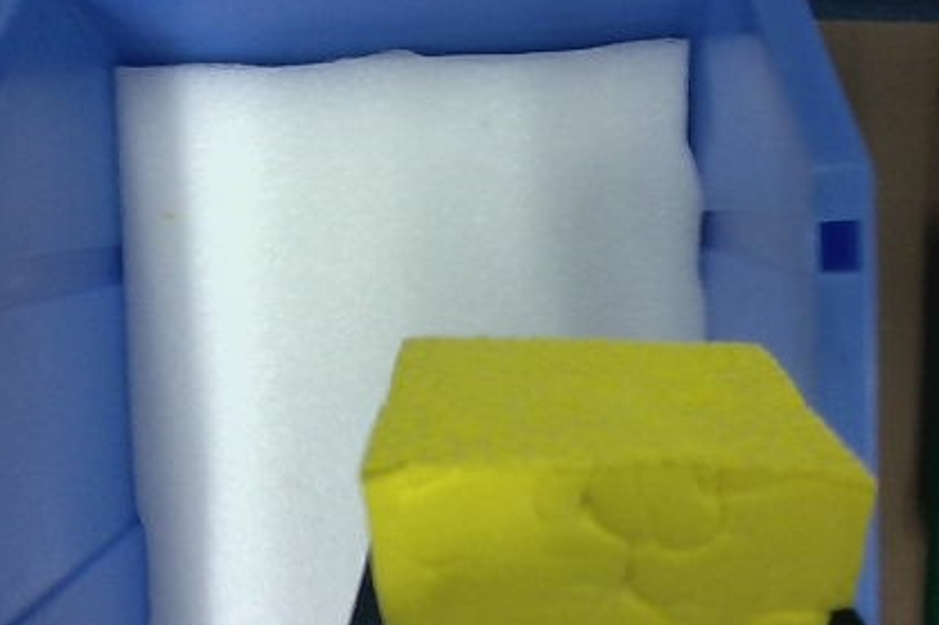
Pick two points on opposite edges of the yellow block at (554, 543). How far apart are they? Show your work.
Physical size ~ 5.7 cm
Edges: (373, 543), (863, 543)
Size in pixels = 863 - 373 = 490 px
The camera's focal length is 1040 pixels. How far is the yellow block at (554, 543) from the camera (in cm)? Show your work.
Depth = focal length * physical size / size in pixels = 1040 * 5.7 / 490 = 12.1 cm
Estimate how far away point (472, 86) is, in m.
0.307
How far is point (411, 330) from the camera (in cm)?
30.8
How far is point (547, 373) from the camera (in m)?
0.147
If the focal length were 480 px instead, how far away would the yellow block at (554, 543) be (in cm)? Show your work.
Depth = focal length * physical size / size in pixels = 480 * 5.7 / 490 = 5.6 cm
